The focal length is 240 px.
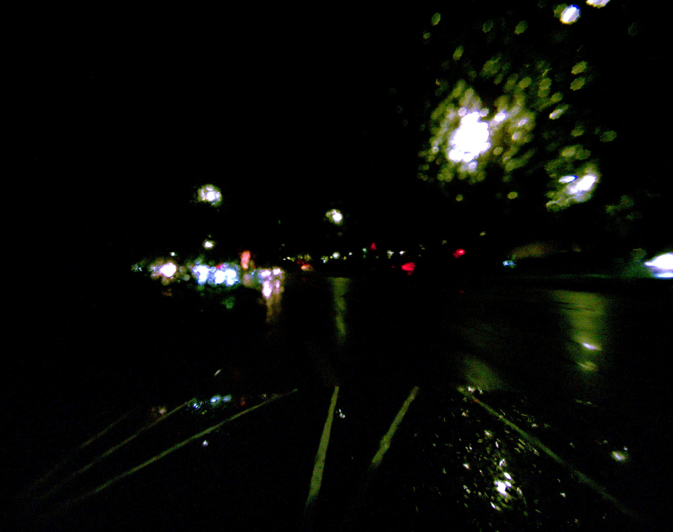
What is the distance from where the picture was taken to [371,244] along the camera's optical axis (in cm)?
2182

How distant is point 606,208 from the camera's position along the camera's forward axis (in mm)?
58208

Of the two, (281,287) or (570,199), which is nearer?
(281,287)

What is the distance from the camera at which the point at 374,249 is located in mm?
21547

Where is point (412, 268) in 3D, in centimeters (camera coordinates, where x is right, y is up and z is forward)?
(803, 5, 2533)

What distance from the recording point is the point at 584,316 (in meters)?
6.50

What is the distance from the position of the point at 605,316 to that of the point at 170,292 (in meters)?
18.9

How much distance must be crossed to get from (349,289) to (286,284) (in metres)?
7.20

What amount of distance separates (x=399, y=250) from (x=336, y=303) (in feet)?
50.3

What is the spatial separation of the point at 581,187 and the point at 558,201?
5.98 m

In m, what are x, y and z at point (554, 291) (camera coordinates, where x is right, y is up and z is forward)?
(9.52, -1.02, 10.40)

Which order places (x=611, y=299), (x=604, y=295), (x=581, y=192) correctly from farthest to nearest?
(x=581, y=192) → (x=604, y=295) → (x=611, y=299)

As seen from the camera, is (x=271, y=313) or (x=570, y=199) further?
(x=570, y=199)

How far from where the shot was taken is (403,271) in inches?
1026

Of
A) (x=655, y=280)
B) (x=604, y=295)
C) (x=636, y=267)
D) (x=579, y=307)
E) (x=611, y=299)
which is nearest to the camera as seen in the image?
(x=579, y=307)

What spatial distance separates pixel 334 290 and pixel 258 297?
4512 millimetres

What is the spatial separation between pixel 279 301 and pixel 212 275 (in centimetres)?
2093

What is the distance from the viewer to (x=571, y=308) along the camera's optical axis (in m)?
7.24

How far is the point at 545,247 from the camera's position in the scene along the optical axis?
71.3 m

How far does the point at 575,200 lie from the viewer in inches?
2231

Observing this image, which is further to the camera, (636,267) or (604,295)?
(636,267)

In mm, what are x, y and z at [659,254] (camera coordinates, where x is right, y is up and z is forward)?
(56078, 2498, 41237)

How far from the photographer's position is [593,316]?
635 centimetres
